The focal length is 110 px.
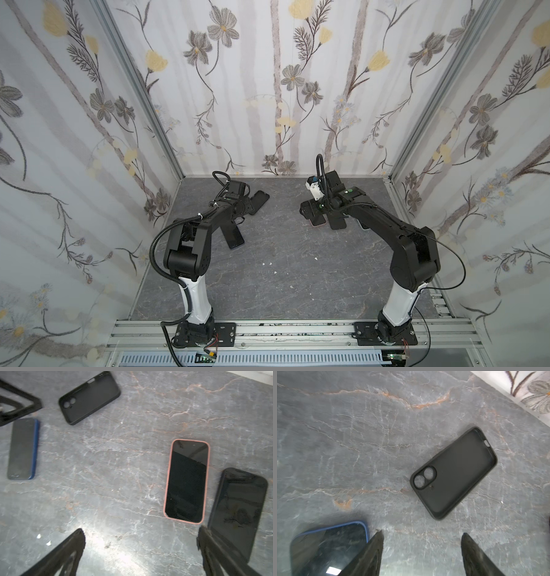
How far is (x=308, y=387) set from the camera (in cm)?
15.0

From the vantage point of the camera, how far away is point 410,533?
15.6cm

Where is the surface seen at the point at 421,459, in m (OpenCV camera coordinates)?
(0.013, -0.019, 0.169)

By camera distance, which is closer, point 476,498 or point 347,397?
point 347,397

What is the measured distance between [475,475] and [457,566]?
0.430ft

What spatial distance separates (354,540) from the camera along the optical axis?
0.442 feet

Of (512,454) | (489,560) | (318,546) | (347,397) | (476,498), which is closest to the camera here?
(489,560)

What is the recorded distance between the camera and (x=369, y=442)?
0.517 feet

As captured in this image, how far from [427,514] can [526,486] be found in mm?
206

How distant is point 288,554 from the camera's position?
133 millimetres

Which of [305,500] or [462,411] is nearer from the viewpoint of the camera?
[305,500]

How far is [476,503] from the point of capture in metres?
0.18

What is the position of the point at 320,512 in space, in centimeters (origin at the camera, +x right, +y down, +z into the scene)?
(-10.5, 4.2, 14.0)

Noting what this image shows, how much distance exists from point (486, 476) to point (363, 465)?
195mm

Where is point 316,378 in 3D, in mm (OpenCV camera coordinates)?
(-121, -111, 153)

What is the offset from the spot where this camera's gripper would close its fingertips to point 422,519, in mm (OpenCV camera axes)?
(7, 11, 67)

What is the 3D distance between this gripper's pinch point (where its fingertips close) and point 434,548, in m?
0.09

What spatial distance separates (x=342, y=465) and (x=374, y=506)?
2.46 inches

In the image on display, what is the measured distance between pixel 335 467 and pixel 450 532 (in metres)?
0.18

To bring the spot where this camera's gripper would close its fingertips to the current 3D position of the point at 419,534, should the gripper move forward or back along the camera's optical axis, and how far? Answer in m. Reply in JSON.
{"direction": "forward", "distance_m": 0.064}

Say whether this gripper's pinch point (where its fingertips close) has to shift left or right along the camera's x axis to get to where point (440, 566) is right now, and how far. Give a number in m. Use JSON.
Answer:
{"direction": "right", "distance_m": 0.031}

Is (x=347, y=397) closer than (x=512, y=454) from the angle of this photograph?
Yes

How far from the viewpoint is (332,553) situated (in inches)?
5.15

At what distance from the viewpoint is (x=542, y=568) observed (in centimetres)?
19.5

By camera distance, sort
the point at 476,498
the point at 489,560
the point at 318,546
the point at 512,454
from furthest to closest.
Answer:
1. the point at 512,454
2. the point at 476,498
3. the point at 318,546
4. the point at 489,560

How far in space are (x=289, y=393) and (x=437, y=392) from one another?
0.19 meters

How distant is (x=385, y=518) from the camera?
0.15 meters
